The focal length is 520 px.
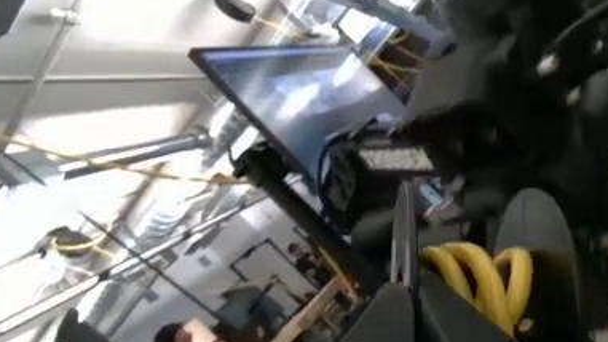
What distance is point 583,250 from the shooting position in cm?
18.3

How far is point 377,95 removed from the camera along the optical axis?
4.492 ft

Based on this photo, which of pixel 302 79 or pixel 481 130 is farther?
pixel 302 79

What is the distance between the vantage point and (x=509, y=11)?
23.3 cm

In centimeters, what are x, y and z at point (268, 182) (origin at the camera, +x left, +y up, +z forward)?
(6.7, -2.5, 105.6)

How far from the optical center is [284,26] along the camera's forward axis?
4.395 meters

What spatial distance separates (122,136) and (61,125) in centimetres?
60.8

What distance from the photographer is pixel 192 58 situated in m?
0.933

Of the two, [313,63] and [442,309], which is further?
[313,63]

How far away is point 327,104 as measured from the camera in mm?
1126

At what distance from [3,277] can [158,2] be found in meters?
2.328

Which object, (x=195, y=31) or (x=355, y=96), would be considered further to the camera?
(x=195, y=31)

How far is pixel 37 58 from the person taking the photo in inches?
123.78

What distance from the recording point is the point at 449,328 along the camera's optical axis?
0.242 feet

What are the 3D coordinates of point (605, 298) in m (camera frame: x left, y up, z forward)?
(-0.115, -0.048, 0.181)

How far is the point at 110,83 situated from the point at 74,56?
16.95 inches

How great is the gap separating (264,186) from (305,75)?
271 mm

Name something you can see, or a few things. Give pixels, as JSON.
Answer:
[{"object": "yellow cord", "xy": [479, 277]}]
